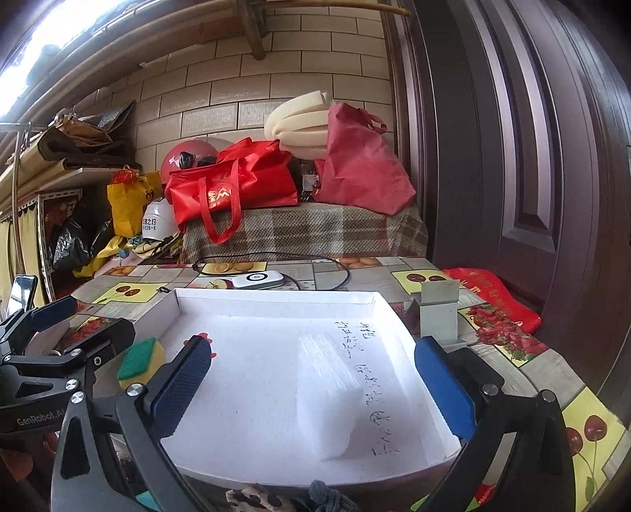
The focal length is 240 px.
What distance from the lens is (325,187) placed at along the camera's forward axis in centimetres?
68.5

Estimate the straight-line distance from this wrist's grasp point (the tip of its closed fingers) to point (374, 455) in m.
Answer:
0.115

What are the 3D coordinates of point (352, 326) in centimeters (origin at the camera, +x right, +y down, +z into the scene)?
(5.2, 7.9, 31.5)

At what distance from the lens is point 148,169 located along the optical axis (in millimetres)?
896

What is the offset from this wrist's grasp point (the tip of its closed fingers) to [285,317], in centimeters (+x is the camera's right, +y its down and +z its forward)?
(-3.9, 3.2, 20.1)

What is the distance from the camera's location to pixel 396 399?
0.630 ft

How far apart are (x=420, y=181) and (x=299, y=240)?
44.6 centimetres

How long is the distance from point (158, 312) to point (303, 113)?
67.0 centimetres

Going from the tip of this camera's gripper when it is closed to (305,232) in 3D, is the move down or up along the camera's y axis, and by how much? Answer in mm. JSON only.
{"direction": "up", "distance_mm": 135}

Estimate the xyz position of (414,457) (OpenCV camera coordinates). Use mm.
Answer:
(78, 145, 132)

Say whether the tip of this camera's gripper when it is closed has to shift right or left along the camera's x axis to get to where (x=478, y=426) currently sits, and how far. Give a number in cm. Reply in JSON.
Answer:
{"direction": "right", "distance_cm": 4.7}

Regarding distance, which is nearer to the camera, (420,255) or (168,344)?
(168,344)

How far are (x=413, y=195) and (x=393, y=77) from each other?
56.8cm

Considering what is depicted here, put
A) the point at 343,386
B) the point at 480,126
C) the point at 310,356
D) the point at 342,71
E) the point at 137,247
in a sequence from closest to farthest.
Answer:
the point at 343,386
the point at 310,356
the point at 480,126
the point at 137,247
the point at 342,71

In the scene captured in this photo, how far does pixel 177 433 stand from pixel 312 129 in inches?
30.79

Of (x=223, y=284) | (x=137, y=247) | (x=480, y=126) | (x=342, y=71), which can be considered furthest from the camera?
(x=342, y=71)

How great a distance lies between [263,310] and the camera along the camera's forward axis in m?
0.329

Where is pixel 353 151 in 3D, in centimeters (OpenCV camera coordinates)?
(11.6, -32.7, 62.6)

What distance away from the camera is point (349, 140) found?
61.3cm

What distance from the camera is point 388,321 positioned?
0.279 meters

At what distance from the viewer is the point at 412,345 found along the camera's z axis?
0.211 metres

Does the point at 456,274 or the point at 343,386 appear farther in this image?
the point at 456,274

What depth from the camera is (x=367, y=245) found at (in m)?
0.662

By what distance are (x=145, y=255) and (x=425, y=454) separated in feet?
2.982

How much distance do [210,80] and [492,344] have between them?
1.311 m

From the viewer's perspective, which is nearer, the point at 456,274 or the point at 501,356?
the point at 501,356

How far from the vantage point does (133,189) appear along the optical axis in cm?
70.4
